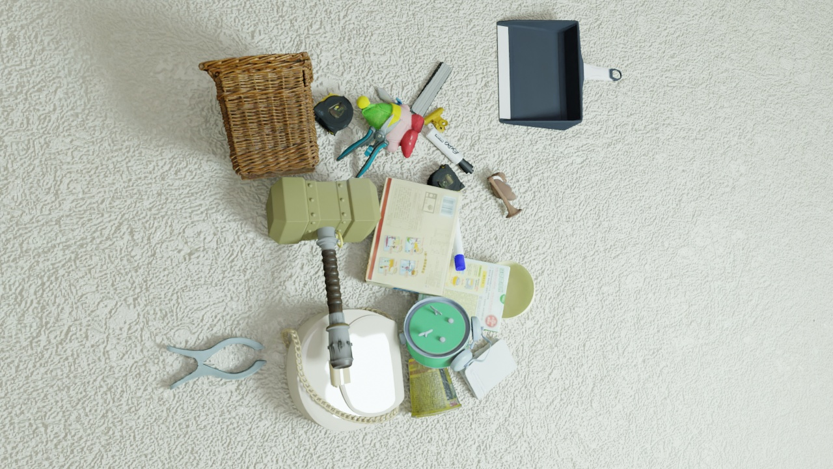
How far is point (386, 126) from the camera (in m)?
1.12
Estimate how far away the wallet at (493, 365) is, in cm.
121.7
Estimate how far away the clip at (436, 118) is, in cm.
123.4
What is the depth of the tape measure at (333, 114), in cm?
114.8
